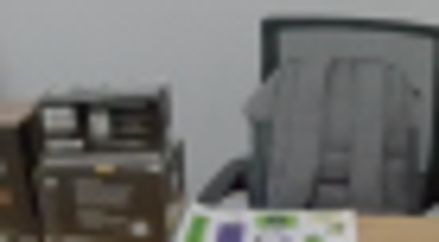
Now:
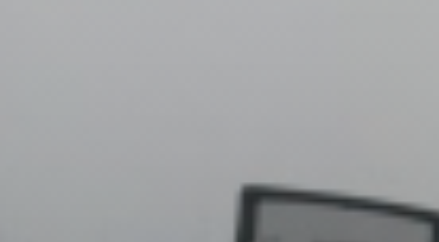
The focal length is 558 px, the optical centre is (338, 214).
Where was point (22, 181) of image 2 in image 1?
[49, 52]
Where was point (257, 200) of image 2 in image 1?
[276, 30]
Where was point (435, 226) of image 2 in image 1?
out of view
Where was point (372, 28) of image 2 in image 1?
out of view
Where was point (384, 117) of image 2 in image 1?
out of view
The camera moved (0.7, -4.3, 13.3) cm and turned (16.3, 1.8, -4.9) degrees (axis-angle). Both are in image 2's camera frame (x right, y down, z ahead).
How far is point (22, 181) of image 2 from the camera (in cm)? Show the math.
Same point in image 1: (49, 52)
Lens distortion: too large to triangulate
Depth by eye ~ 147.5 cm
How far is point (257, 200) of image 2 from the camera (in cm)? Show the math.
Same point in image 1: (276, 30)
Lens distortion: too large to triangulate
Depth by eye ~ 103.8 cm
